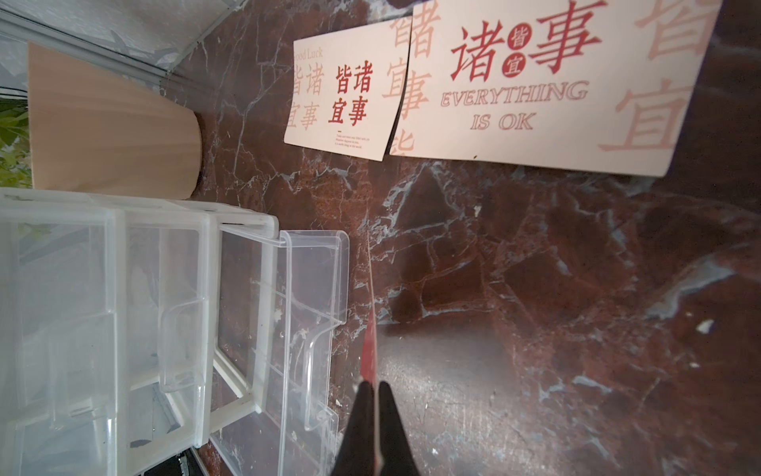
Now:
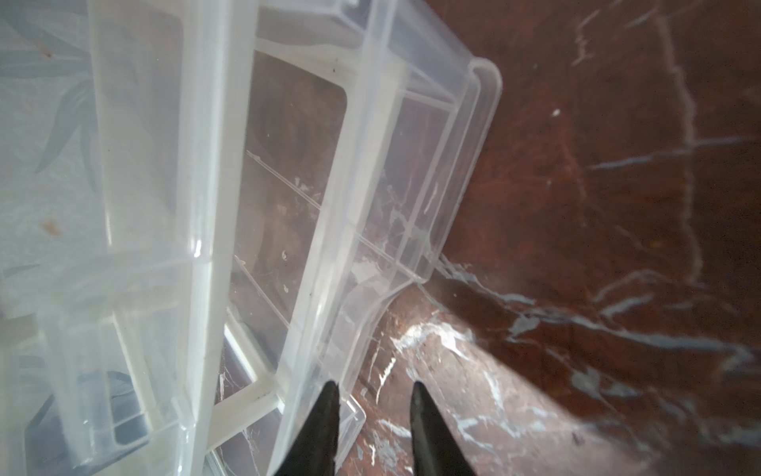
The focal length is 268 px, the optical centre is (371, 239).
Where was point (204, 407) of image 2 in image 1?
[205, 379]
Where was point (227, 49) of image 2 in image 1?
[210, 254]
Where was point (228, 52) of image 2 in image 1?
[210, 254]
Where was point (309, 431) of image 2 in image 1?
on the gripper
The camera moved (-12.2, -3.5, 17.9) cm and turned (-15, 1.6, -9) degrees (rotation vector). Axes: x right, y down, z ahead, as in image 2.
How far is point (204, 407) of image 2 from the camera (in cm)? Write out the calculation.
Same point in image 1: (205, 379)
Lens distortion: small, but non-square pixels can throw off triangulation
Estimated depth ≈ 11.2 cm
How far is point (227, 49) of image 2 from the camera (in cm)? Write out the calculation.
Same point in image 1: (210, 254)
Lens distortion: small, but non-square pixels can throw off triangulation
Estimated depth ≈ 6.4 cm
